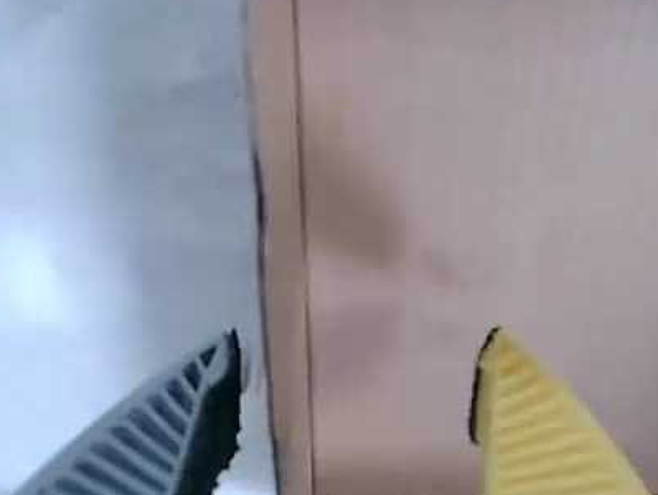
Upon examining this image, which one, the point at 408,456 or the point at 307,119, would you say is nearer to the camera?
the point at 307,119

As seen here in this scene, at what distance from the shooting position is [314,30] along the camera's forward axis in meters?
0.123

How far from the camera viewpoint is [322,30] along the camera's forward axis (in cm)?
12.3

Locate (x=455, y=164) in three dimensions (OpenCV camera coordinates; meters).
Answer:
(0.023, -0.015, 0.137)

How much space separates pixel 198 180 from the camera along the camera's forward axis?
0.133m

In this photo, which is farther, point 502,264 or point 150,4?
point 502,264

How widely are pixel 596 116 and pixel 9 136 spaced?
10.3cm

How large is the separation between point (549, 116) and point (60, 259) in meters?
0.094

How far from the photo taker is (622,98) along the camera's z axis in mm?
132

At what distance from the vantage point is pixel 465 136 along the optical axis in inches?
5.28

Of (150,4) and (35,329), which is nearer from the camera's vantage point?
(150,4)

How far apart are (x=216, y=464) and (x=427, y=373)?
0.069m

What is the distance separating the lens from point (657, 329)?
15.9 cm

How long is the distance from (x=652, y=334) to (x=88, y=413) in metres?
0.121

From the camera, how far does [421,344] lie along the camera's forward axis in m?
0.158

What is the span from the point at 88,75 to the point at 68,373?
0.213 feet

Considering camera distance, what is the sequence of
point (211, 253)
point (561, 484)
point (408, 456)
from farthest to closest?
point (408, 456) > point (211, 253) > point (561, 484)

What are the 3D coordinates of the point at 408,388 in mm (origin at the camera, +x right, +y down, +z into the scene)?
(17, 31, 165)

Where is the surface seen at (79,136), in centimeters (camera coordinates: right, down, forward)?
(-4.3, -1.9, 12.7)

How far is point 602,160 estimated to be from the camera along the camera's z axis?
0.138 m

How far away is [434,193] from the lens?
14.0 centimetres

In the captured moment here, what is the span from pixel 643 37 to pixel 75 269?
4.31 inches

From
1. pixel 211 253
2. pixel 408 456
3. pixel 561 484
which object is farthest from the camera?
pixel 408 456
